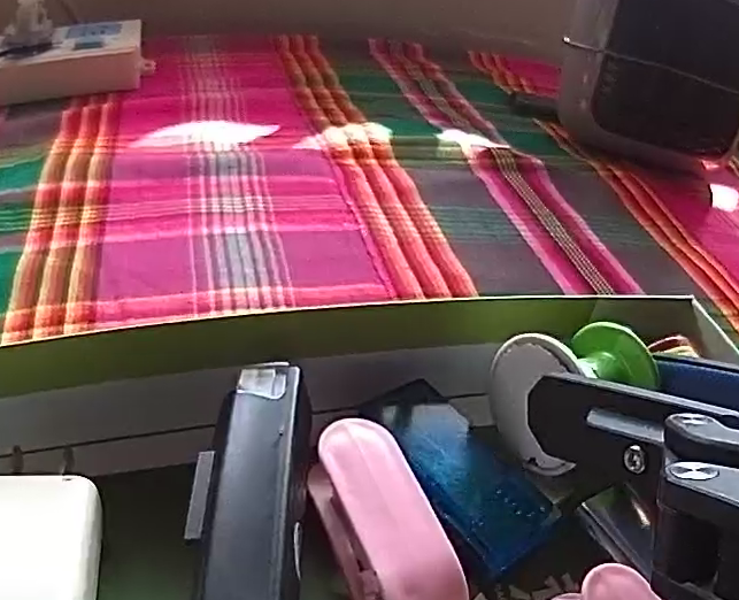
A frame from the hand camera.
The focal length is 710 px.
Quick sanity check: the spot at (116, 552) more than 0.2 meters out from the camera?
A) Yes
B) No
B)
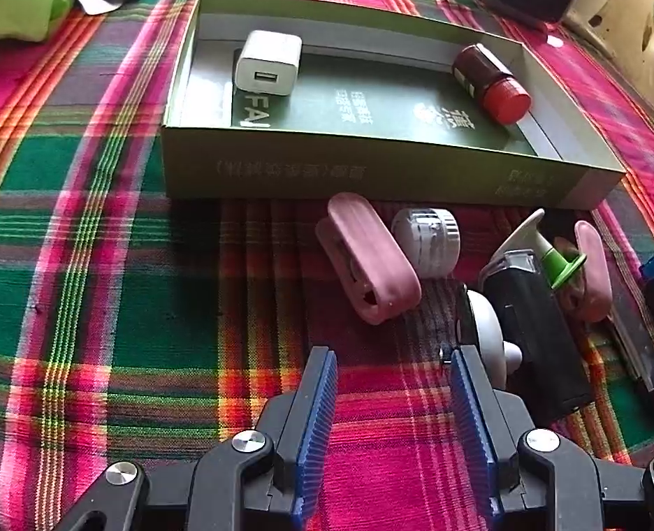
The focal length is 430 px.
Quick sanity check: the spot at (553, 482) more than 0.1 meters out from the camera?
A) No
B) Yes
A)
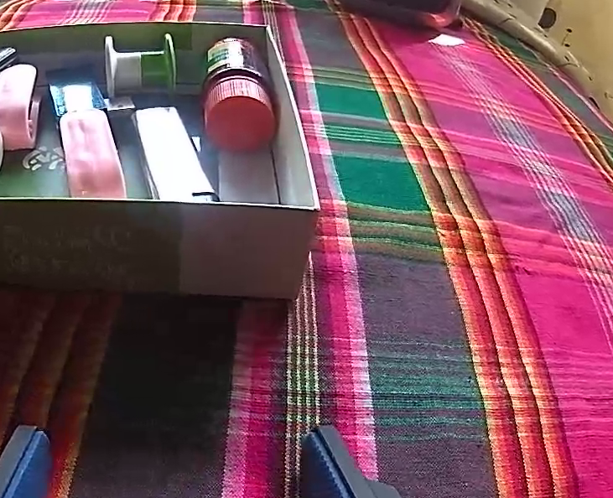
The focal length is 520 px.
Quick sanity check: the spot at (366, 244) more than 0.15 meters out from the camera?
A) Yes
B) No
A)
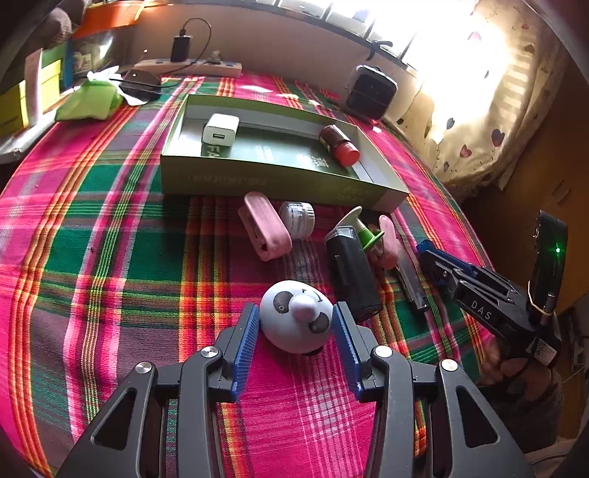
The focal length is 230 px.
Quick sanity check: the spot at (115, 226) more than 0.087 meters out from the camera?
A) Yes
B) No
A)
